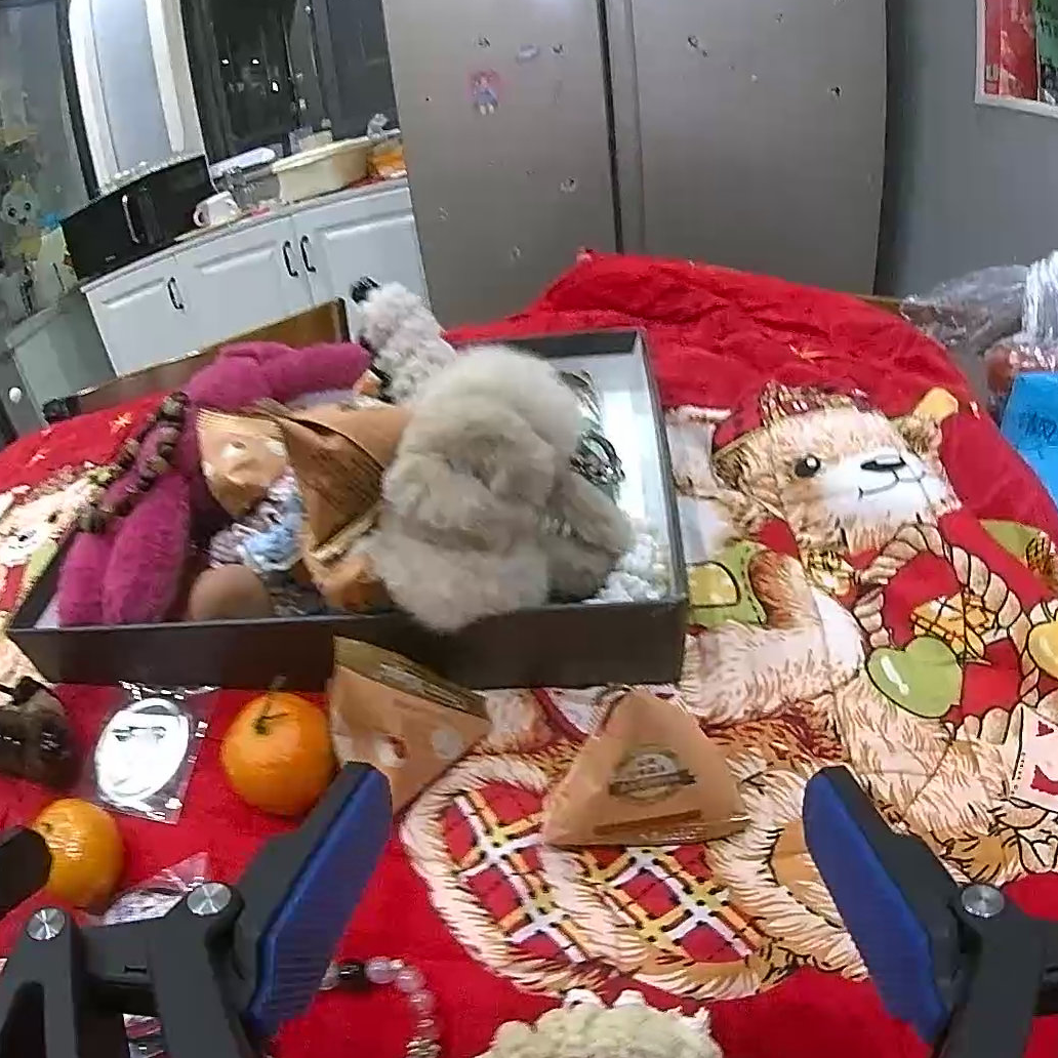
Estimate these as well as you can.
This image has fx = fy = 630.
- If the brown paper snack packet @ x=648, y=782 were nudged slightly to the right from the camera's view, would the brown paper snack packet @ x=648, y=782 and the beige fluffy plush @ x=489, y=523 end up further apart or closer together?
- further apart
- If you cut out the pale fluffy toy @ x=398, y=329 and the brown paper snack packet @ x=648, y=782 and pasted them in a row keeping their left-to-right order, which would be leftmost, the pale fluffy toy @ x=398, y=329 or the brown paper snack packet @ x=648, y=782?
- the pale fluffy toy
